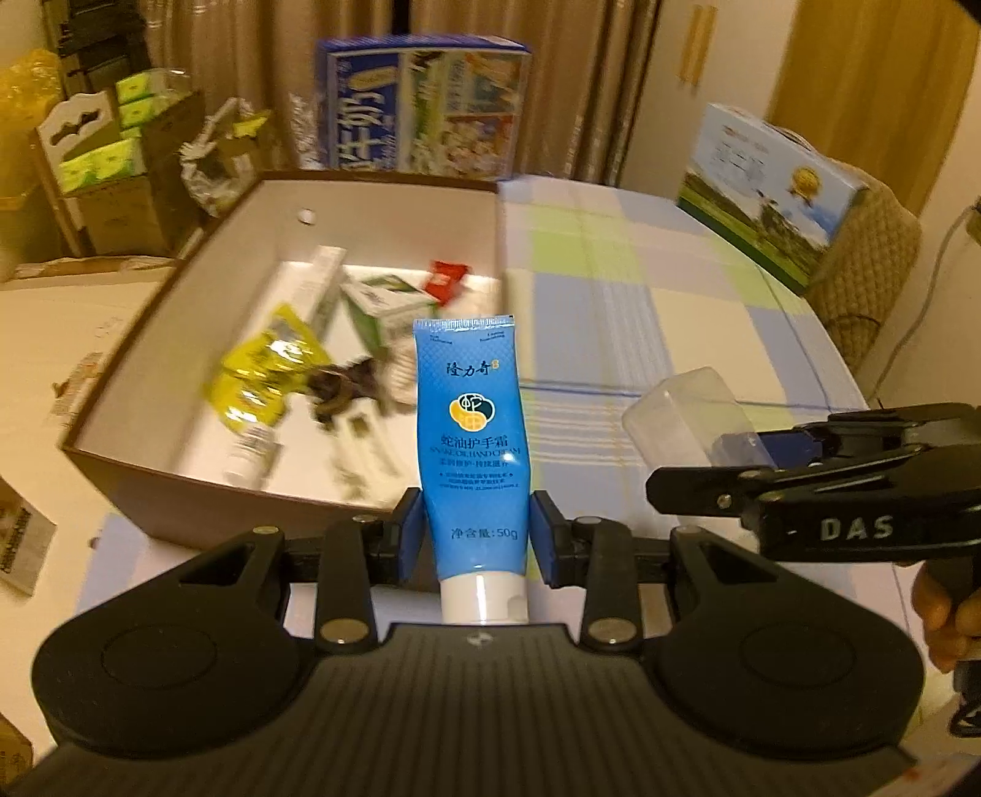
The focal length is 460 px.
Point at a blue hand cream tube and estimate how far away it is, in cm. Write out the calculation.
Position in the image: (470, 417)
Edge pixels: (420, 474), (529, 467)
Apparent span = √((529 - 420)² + (474 - 467)²) = 109 px
True span ≈ 3.7 cm
Depth = focal length × true span / apparent span = 460 × 3.7 / 109 = 15.6 cm
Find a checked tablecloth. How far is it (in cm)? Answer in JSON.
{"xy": [644, 306], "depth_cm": 48.8}
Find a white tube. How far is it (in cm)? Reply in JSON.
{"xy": [319, 282], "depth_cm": 39.1}
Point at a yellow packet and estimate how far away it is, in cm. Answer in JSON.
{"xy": [264, 374], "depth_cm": 33.3}
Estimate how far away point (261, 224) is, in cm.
40.3
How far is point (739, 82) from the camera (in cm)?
63.1
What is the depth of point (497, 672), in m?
0.05
